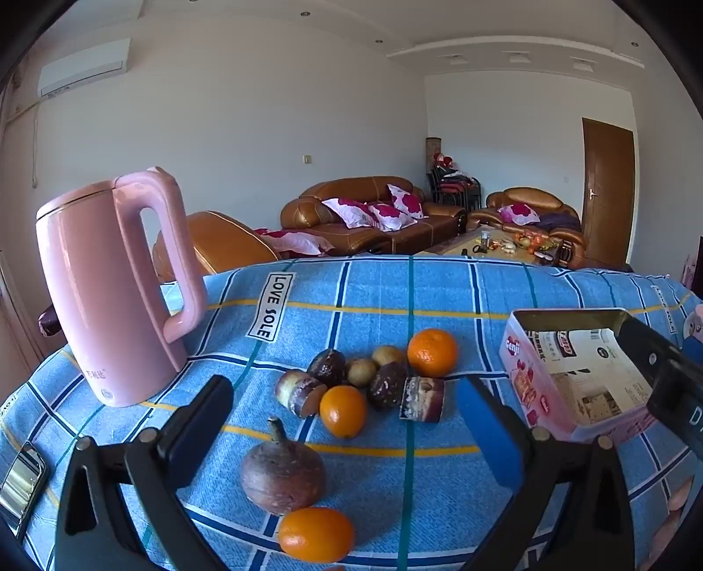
Distance of the spot at pixel x=283, y=327 from the lens?
a: 41 cm
b: 29 cm
b
In this picture, how far from the camera is the spot at pixel x=509, y=229?
a: 142 cm
b: 253 cm
b
From the camera's point of view, which is nearer: the spot at pixel x=441, y=169 or the spot at pixel x=390, y=253?
a: the spot at pixel x=390, y=253
b: the spot at pixel x=441, y=169
a
Please give distance of the spot at pixel x=509, y=229 from the spot at pixel x=445, y=332.
a: 891 cm
b: 175 cm
c: 518 cm
d: 301 cm
d
How much more remote from the camera is the spot at pixel x=233, y=140 than the spot at pixel x=539, y=388?
a: 171 cm
b: 93 cm
c: 51 cm
d: 312 cm
a
depth from camera for the spot at pixel x=445, y=332
a: 51 cm
b: 23 cm
c: 11 cm
b
Quick check: how far is the spot at pixel x=441, y=169 from the spot at pixel x=233, y=140?
a: 61 cm
b: 28 cm
c: 289 cm
d: 133 cm
c
What's the spatial distance between the spot at pixel x=283, y=327 and the spot at pixel x=539, y=388?
a: 25 cm
b: 6 cm
c: 3 cm
d: 12 cm
a
